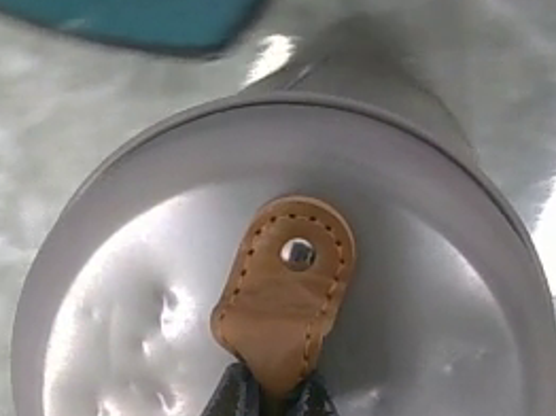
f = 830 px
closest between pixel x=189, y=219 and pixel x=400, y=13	pixel x=189, y=219
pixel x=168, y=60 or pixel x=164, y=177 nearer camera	pixel x=164, y=177
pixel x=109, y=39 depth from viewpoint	28.0 centimetres
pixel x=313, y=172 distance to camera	13.6 centimetres
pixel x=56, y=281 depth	15.2 centimetres
